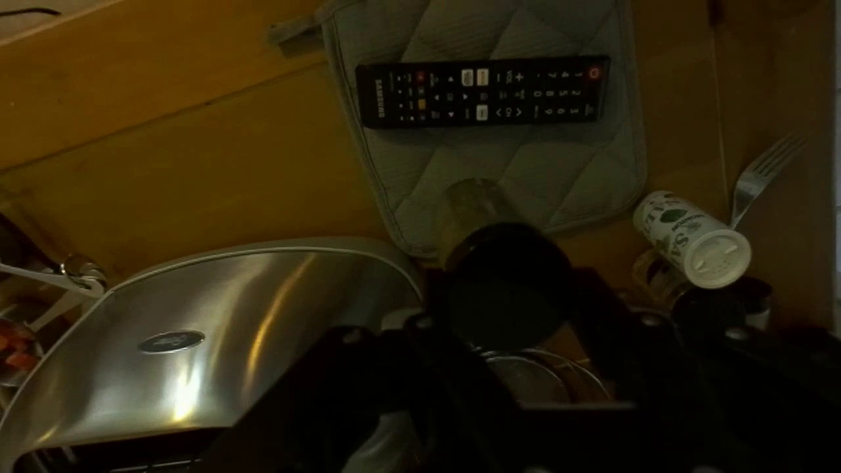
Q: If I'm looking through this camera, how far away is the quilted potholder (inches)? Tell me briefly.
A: The quilted potholder sits 14.5 in from the camera.
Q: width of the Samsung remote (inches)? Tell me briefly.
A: The span of the Samsung remote from edge to edge is 1.7 in.
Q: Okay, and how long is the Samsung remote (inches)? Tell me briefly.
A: Measured along its longest side, the Samsung remote is about 6.7 in.
